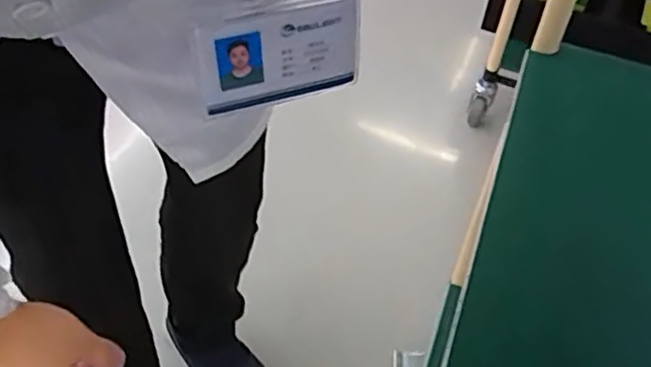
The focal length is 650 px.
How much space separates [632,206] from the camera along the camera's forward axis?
60.5cm

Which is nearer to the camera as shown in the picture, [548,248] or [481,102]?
[548,248]

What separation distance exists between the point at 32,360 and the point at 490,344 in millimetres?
366

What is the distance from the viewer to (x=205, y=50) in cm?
62.3

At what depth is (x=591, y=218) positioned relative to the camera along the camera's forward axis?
1.969 feet

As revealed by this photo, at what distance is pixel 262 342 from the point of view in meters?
1.208

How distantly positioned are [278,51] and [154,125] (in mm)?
336

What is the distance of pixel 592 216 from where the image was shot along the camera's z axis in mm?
601

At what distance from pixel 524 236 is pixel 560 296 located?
2.23 inches

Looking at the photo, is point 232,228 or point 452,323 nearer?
point 452,323

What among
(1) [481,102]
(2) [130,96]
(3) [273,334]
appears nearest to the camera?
(2) [130,96]

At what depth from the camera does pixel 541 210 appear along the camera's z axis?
1.980ft

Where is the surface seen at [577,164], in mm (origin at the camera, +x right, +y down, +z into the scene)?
(245, -20, 638)

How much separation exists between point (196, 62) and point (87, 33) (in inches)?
4.17

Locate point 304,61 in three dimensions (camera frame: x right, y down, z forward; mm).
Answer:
(-12, -70, 369)

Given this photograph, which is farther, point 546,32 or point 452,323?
point 546,32

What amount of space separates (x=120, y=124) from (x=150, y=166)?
0.301 ft

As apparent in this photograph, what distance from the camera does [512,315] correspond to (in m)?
0.544

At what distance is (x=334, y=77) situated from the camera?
382 mm

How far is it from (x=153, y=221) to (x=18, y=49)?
369 mm

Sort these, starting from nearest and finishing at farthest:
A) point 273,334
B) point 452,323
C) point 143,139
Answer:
point 452,323 < point 143,139 < point 273,334

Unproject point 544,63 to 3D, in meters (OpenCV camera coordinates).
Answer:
(0.242, -0.133, 0.716)

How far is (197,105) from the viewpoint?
65.7 centimetres
